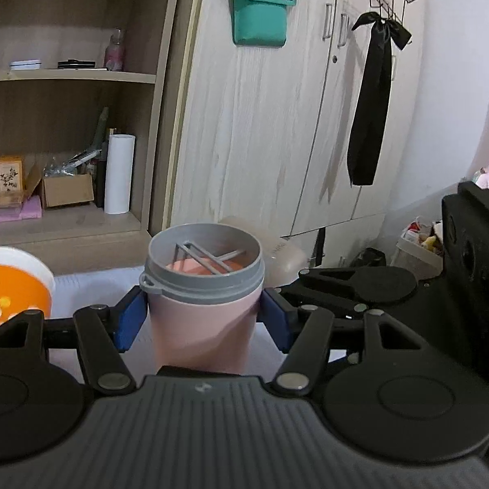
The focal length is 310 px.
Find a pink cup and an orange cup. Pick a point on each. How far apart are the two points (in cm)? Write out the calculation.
Pink cup: at (178, 278), depth: about 12.2 cm
Orange cup: at (3, 282), depth: about 18.1 cm
Offset in the image plane: about 13.3 cm
Depth offset = 18.1 - 12.2 = 5.9 cm
Straight-line distance = sqrt(offset in the image plane^2 + depth offset^2) = sqrt(13.3^2 + 5.9^2) = 14.5 cm
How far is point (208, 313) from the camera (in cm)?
12.2
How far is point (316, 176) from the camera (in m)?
0.804
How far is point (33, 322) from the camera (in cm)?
8.2
